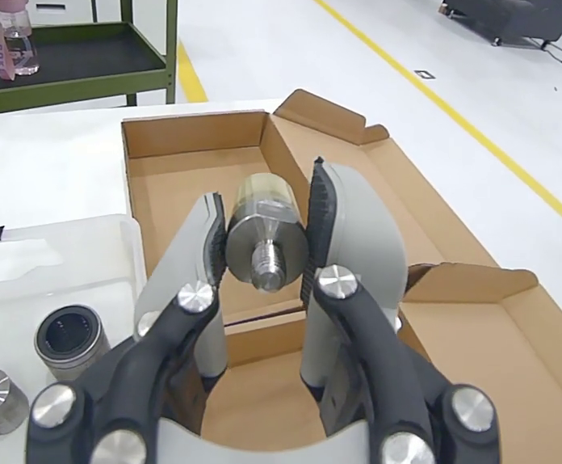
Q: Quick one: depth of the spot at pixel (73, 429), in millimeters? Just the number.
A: 71
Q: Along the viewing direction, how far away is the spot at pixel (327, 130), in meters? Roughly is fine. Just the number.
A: 0.64
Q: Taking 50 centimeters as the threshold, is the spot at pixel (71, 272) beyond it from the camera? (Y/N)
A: N
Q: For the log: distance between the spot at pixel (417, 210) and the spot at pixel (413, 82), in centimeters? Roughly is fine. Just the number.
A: 200
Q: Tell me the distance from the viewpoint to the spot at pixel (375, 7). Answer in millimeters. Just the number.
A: 3230
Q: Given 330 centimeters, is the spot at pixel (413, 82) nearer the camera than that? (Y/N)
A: Y
